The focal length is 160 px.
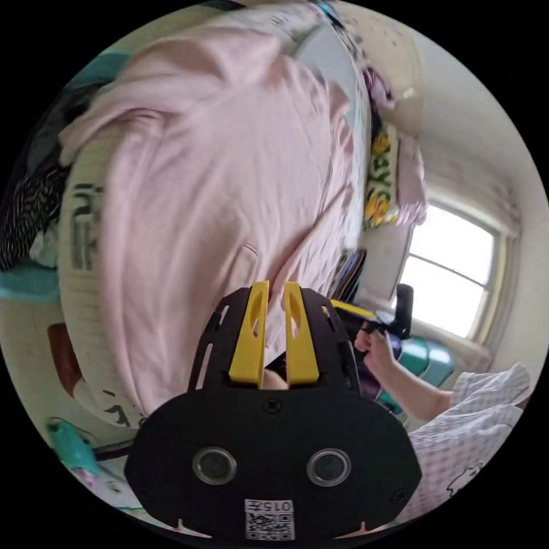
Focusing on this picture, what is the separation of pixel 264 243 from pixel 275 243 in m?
0.03

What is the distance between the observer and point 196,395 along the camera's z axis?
0.05 meters

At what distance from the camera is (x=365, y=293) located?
1.61 m

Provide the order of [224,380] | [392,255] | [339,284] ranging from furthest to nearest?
1. [392,255]
2. [339,284]
3. [224,380]

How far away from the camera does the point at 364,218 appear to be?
1.41 meters

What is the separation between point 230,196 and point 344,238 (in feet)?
2.36

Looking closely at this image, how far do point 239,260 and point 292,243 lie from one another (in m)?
0.13

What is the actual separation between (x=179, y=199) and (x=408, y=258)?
7.428 ft

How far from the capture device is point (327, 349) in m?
0.07

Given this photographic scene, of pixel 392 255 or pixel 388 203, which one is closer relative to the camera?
pixel 388 203

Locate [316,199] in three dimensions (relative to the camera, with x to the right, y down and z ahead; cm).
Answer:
(8.6, -17.5, 31.5)

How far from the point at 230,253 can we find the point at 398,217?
160.9 centimetres

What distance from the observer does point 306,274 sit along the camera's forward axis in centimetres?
38.6

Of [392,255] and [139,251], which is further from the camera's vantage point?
[392,255]

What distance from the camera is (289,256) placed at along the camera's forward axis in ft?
0.96

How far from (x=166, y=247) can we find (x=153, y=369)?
0.13 metres

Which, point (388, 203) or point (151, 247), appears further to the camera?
point (388, 203)

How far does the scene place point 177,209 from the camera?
11.8cm

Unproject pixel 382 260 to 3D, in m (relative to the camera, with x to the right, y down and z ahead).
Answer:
(1.243, -0.235, 1.633)

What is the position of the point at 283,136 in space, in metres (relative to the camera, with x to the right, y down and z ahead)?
(0.011, -0.210, 0.180)

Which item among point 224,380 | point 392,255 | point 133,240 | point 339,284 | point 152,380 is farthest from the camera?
point 392,255

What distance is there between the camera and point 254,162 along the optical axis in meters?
0.16

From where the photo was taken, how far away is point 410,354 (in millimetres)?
1082
